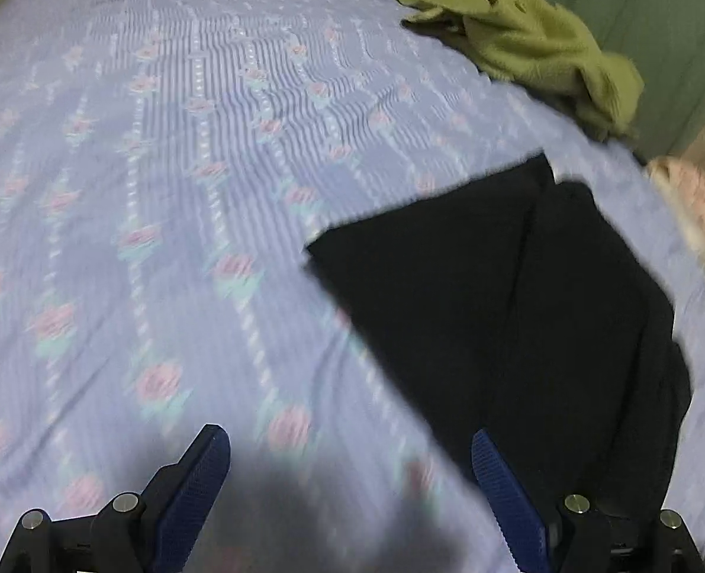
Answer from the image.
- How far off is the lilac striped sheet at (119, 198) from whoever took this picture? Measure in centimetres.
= 18.3
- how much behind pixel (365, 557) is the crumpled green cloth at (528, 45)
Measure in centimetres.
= 35.6
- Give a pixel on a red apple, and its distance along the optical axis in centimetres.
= no red apple in view
